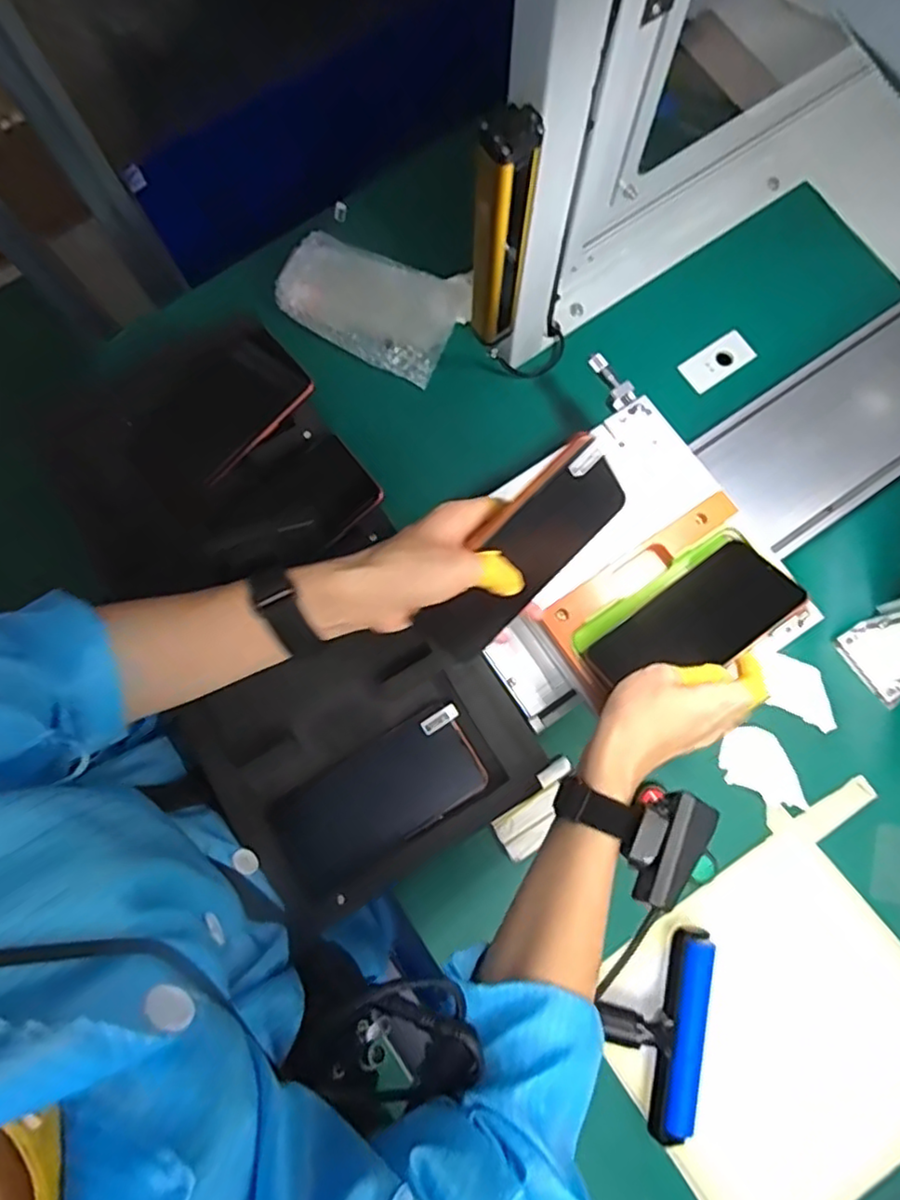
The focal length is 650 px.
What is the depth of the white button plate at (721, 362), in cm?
69.8
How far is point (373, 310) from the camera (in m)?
0.675
